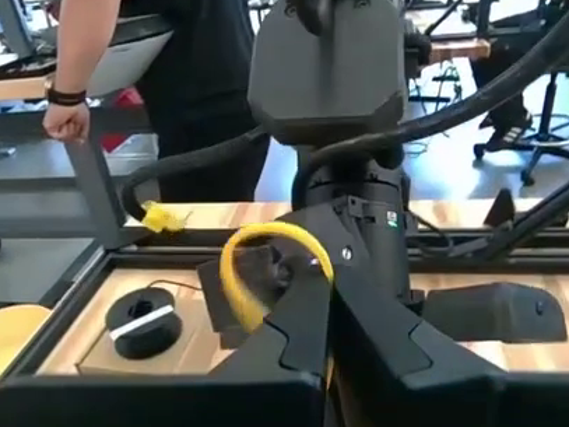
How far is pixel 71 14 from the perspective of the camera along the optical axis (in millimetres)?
739

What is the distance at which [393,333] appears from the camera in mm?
70

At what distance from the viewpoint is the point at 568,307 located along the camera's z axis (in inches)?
19.39

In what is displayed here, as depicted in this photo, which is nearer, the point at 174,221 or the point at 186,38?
the point at 174,221

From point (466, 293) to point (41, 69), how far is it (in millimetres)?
1127

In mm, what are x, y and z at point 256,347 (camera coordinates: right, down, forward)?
(-4, 19, 65)

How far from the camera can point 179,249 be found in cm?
65.2

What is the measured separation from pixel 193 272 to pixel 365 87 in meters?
0.505

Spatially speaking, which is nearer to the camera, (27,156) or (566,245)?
(566,245)

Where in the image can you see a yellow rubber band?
[257, 269]

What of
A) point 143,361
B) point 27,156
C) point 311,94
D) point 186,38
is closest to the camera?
point 311,94

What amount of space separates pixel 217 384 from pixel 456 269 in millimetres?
571

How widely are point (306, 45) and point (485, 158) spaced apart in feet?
8.793

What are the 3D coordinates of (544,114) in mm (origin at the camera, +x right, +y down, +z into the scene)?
(1424, -544, 2449)

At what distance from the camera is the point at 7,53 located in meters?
1.216

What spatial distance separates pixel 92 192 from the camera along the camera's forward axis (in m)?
1.255

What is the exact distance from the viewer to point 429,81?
323.8 centimetres

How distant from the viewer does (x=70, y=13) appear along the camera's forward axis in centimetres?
73.9
